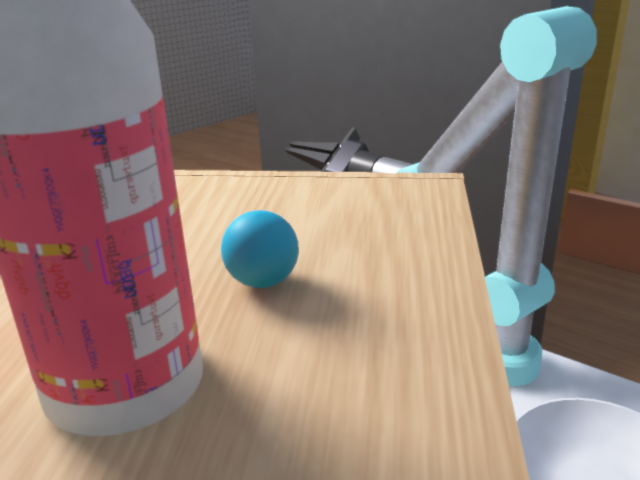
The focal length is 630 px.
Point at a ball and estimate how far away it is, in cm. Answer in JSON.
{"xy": [259, 249], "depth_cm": 30.5}
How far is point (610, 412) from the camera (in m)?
0.648
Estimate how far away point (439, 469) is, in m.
0.220
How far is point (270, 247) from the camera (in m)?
0.306
